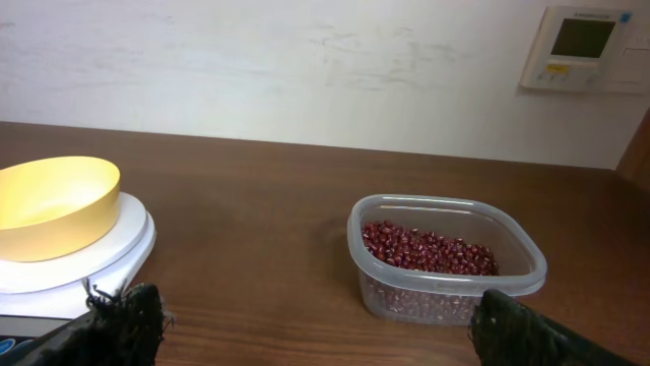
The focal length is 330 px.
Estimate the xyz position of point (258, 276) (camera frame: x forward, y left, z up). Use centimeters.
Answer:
(33.2, 6.4, -9.4)

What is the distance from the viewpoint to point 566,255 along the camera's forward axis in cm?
39.9

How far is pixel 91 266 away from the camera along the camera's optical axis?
280mm

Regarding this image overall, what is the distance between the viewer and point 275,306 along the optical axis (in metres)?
0.301

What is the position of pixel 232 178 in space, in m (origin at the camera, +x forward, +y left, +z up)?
(0.501, 0.137, 0.006)

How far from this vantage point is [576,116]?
0.592 m

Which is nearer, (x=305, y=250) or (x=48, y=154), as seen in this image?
(x=305, y=250)

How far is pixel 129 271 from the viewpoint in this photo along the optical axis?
29.8cm

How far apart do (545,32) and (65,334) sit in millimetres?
664

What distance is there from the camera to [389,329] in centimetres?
28.8

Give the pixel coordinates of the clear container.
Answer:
[448, 296]

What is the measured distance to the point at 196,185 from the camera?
0.476 metres

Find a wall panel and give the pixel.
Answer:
(589, 46)

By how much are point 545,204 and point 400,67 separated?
316mm

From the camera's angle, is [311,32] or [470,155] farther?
[470,155]

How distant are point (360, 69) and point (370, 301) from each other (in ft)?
1.323

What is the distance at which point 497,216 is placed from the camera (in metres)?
0.324

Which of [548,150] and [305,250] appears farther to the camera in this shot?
[548,150]

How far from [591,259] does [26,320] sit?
0.568 meters
